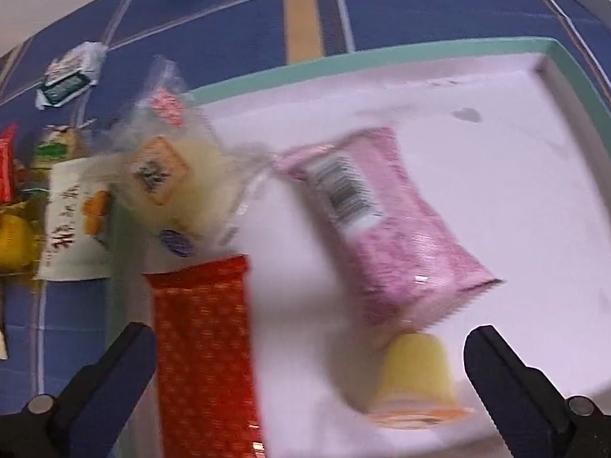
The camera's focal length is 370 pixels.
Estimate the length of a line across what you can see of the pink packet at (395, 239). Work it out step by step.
True size ≈ 9.3 cm
Edges: (338, 141), (442, 318)
Apparent size = √((442 − 338)² + (318 − 141)²) = 205 px
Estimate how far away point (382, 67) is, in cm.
21.2
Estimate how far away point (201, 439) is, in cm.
15.3
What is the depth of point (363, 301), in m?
0.157
